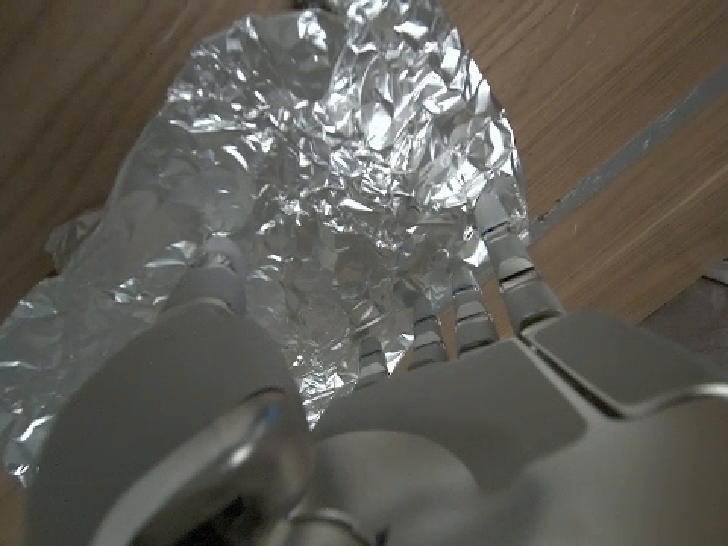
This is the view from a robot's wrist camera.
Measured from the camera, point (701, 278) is 38.9 cm away.
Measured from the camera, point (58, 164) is 11.9 cm away.
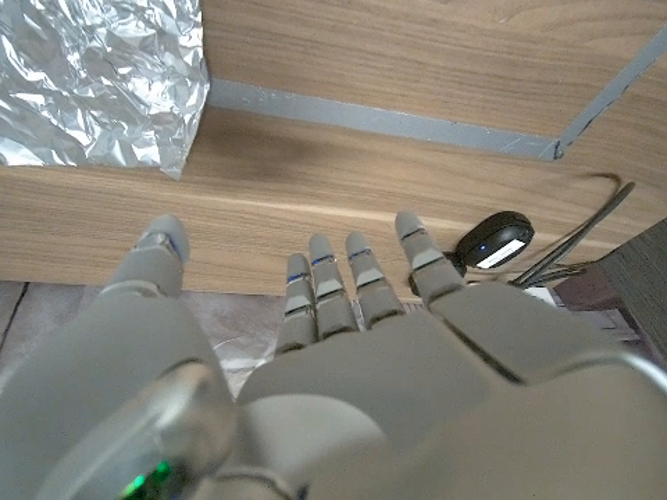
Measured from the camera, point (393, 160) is 28.9 cm away.
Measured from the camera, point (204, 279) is 38.9 cm away.
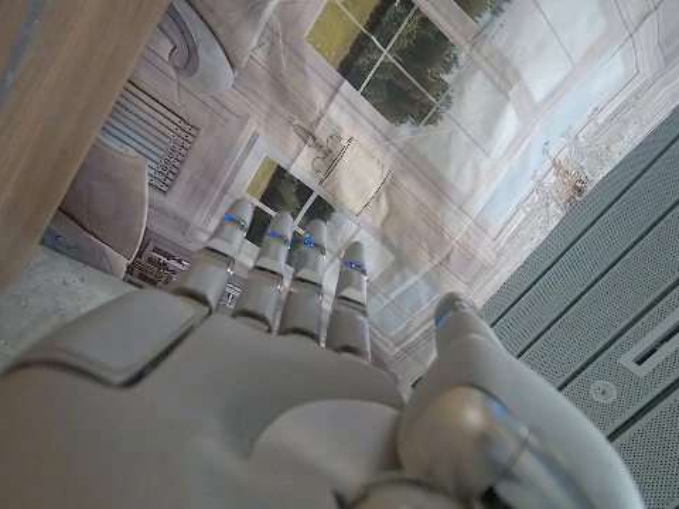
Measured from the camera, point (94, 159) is 54.2 cm away.
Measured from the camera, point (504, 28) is 56.3 cm away.
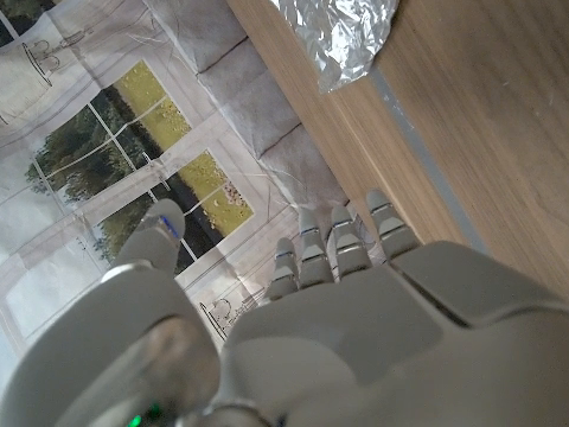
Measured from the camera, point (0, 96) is 47.8 cm away.
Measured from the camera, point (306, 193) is 50.6 cm away.
